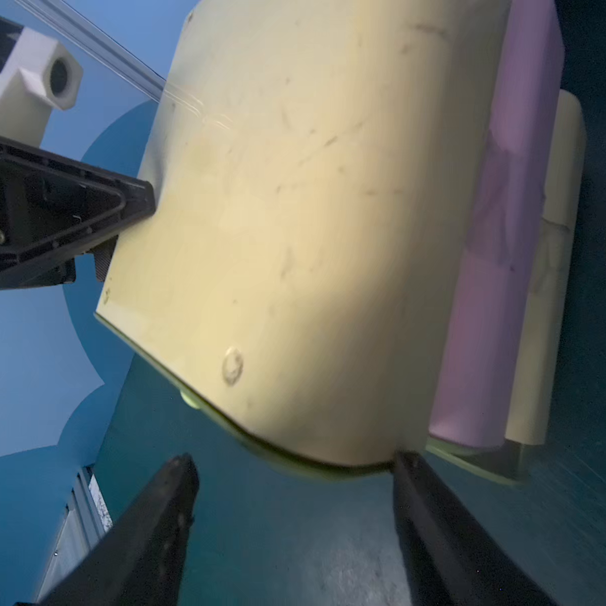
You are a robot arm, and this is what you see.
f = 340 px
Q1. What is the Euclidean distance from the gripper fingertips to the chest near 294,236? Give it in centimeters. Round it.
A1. approximately 7 cm

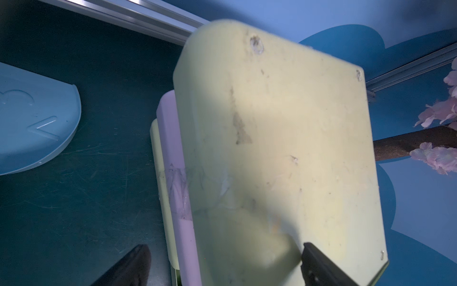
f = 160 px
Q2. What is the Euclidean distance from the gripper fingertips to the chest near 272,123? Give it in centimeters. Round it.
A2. approximately 7 cm

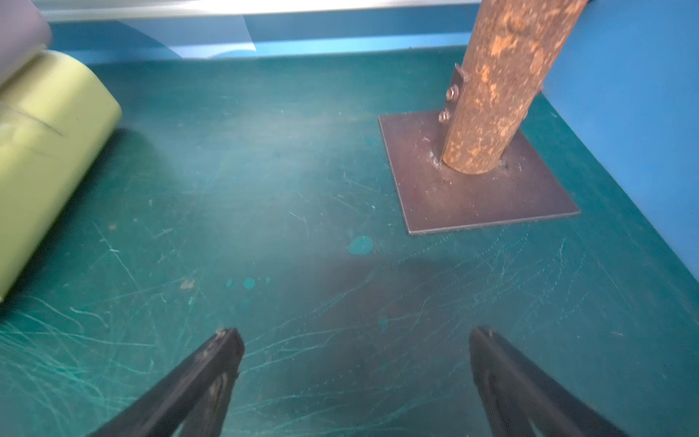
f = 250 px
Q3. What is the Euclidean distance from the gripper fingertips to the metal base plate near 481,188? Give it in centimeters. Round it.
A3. approximately 19 cm

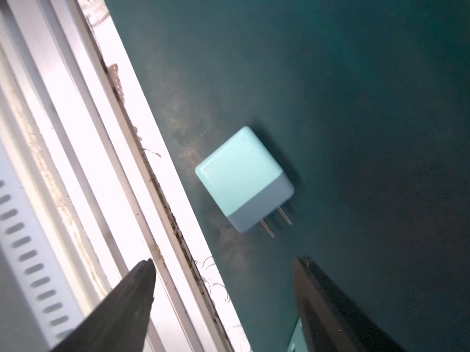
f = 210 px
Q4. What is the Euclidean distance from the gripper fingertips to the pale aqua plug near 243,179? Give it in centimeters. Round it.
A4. approximately 5 cm

